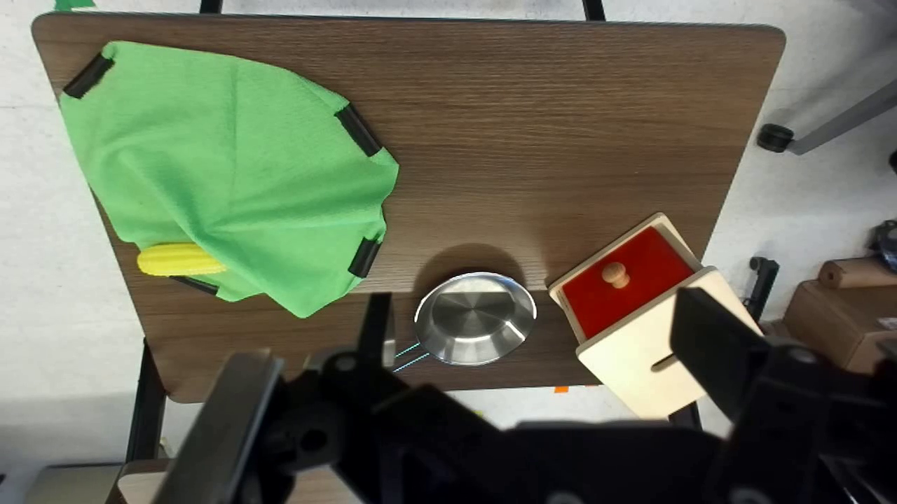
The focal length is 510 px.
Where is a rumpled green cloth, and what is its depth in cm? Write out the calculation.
Location: (258, 169)
Endpoints: (71, 142), (382, 213)
Span in the image = √((382 - 71)² + (213 - 142)²) = 319 px
Real span ≈ 26.9 cm
Distance from the camera = focal length × real span / span in the image = 510 × 26.9 / 319 = 43.0 cm
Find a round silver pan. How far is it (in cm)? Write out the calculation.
Location: (475, 318)
Endpoints: (424, 347), (525, 289)
Span in the image = √((525 - 424)² + (347 - 289)²) = 116 px
Real span ≈ 13.6 cm
Distance from the camera = focal length × real span / span in the image = 510 × 13.6 / 116 = 59.8 cm
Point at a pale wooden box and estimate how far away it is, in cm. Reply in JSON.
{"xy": [648, 325], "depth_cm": 45.9}
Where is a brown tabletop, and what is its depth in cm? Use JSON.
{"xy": [561, 133], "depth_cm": 46.9}
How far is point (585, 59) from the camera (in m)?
0.43
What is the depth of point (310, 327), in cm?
58.6
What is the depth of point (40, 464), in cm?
165.1
